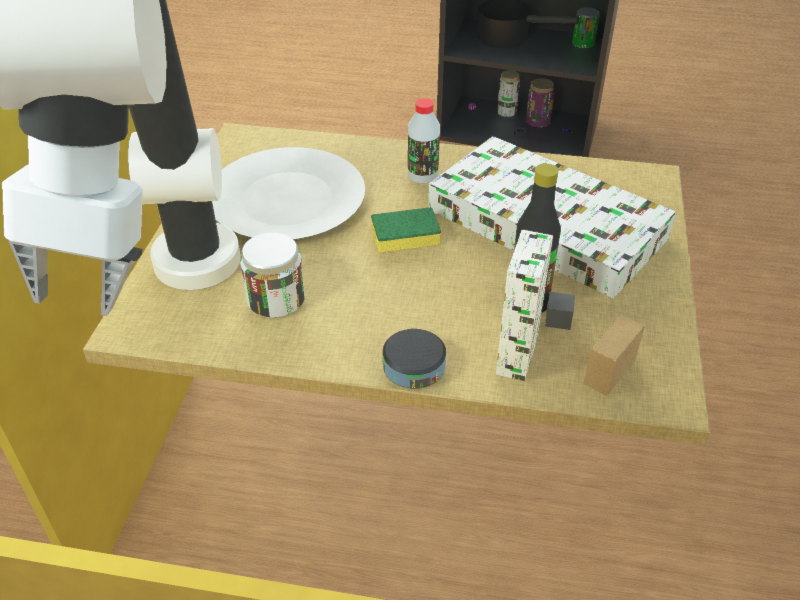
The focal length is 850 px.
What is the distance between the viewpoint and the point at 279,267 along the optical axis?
3.804 feet

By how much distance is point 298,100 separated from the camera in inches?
123.93

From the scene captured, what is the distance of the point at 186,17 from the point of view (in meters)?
3.668

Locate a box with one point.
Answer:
(613,354)

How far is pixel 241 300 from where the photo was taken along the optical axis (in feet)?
4.096

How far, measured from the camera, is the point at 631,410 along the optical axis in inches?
43.09

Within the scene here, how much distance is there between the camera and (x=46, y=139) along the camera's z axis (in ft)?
2.006

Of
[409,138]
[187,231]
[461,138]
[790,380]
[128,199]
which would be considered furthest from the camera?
[461,138]

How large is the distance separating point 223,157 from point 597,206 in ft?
2.189

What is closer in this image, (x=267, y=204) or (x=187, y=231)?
(x=187, y=231)

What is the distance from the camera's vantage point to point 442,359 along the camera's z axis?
1116 mm

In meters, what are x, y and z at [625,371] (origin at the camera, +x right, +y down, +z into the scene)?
(0.303, 0.096, 1.137)

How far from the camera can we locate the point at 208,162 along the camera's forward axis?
3.753 ft

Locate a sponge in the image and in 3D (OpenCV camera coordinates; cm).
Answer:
(405, 229), at (0.9, -11.0, 132.6)

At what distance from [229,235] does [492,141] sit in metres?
0.483

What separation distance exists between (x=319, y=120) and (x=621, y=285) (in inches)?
78.50

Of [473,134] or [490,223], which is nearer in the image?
[490,223]

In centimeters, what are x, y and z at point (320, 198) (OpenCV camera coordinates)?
(-13.4, -17.1, 142.8)

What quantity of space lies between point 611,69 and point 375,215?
2.285 m
